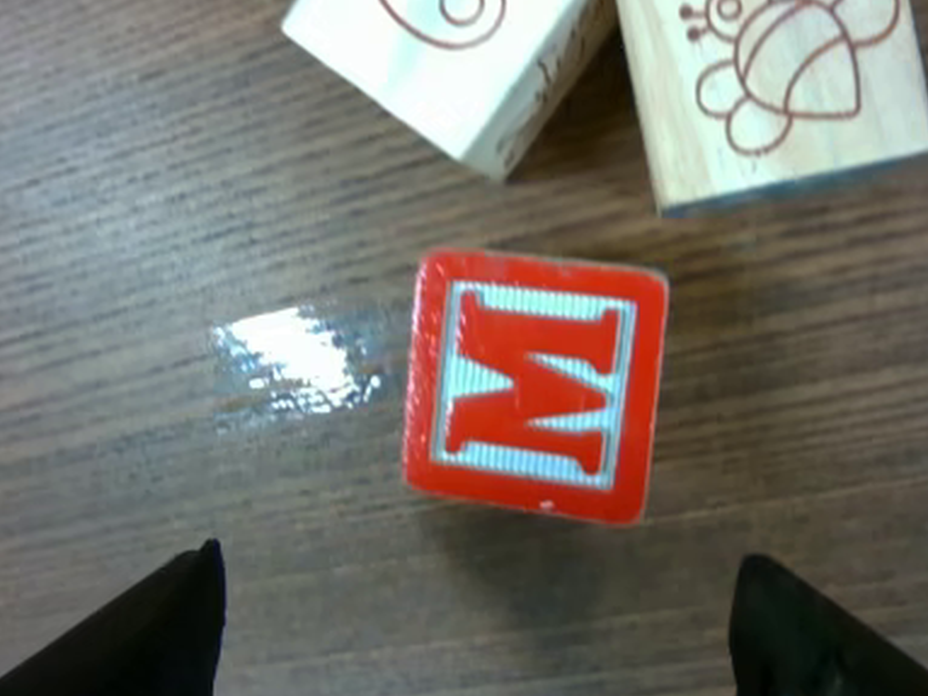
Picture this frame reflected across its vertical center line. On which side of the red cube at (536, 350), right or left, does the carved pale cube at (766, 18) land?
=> Left
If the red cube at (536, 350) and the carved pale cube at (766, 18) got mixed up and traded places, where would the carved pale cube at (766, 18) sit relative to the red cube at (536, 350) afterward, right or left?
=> Left
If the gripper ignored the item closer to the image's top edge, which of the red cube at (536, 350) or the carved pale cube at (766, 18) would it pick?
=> The red cube
